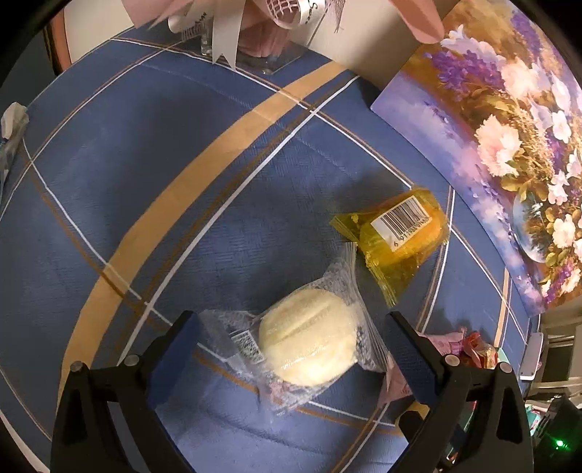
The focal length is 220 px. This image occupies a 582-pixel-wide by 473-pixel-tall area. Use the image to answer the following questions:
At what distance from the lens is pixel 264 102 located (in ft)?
0.602

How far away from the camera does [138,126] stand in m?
0.143

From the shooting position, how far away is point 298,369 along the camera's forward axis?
0.105 metres

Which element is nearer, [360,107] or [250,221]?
[250,221]

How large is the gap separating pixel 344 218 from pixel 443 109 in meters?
0.199

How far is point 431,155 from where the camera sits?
22.8 cm

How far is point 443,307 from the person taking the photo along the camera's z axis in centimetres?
18.6

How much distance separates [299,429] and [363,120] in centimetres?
30.6

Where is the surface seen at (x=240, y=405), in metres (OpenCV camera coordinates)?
(-0.033, 0.104, 0.120)

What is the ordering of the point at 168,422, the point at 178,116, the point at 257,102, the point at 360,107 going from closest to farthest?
1. the point at 168,422
2. the point at 178,116
3. the point at 257,102
4. the point at 360,107

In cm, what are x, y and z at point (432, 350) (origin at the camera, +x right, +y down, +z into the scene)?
(5.8, 4.1, 7.1)

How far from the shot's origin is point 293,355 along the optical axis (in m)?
0.106

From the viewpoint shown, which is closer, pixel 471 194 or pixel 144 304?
pixel 144 304

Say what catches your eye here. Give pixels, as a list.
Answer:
- clear-wrapped pale bun (307, 348)

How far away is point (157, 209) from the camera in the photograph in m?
0.135

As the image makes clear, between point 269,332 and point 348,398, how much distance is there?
3.81 inches

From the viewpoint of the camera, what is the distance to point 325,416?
13.2 centimetres

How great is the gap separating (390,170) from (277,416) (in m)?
0.243
